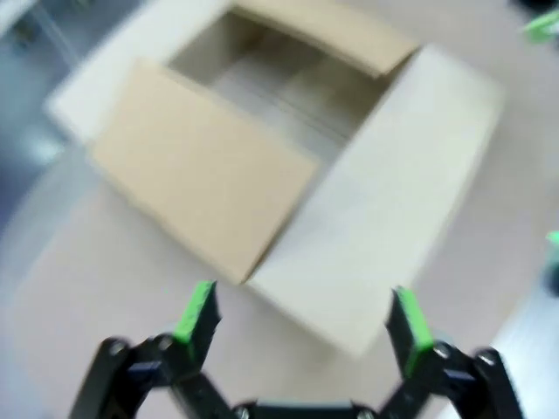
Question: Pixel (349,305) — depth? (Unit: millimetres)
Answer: 272 millimetres

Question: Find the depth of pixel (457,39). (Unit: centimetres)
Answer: 47 centimetres

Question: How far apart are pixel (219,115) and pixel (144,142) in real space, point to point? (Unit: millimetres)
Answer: 91 millimetres

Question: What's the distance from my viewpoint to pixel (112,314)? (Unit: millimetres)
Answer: 385 millimetres

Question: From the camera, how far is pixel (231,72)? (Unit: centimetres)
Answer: 47 centimetres

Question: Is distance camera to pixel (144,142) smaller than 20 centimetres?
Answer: no

